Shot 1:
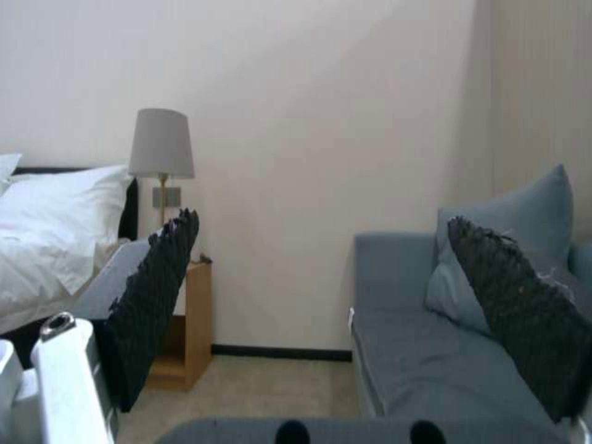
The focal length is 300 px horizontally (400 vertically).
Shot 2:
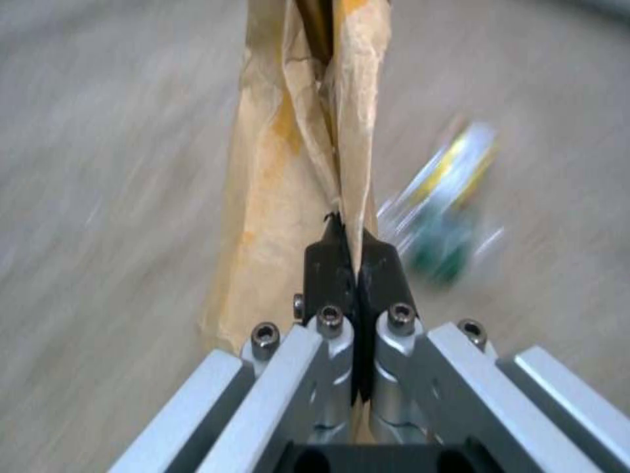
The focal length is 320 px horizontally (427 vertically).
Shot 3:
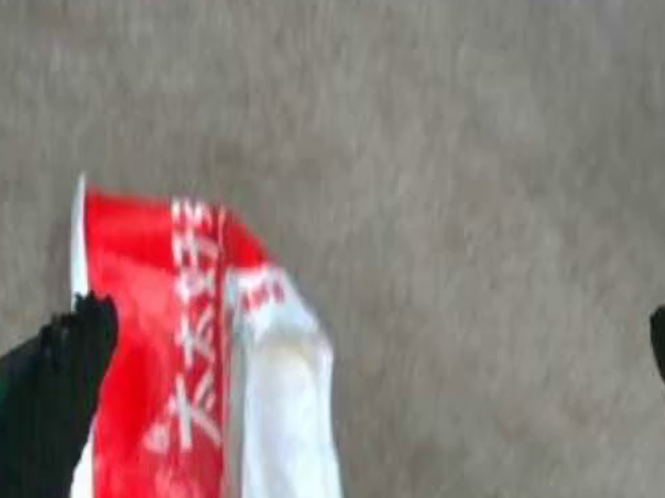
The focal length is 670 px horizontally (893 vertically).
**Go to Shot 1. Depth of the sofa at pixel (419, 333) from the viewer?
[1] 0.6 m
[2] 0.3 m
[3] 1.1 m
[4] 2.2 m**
[3]

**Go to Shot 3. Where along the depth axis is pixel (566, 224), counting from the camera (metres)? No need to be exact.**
0.4 m

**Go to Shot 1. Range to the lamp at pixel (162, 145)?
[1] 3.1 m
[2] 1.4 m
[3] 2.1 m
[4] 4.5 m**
[2]

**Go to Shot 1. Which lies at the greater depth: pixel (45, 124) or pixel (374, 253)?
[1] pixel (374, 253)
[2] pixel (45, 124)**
[2]

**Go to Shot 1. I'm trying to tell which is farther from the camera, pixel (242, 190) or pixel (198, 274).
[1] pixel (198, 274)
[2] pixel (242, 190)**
[2]

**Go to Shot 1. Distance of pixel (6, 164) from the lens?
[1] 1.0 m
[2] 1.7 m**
[2]

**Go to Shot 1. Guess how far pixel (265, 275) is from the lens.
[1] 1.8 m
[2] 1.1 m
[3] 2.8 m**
[1]

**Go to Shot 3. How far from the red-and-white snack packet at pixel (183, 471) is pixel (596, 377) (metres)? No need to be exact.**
0.2 m

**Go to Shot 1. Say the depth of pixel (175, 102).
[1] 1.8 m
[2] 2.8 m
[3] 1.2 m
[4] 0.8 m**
[1]

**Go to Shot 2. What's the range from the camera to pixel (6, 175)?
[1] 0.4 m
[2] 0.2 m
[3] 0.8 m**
[1]

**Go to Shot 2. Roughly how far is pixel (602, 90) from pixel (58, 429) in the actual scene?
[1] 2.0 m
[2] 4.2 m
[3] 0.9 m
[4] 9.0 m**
[3]

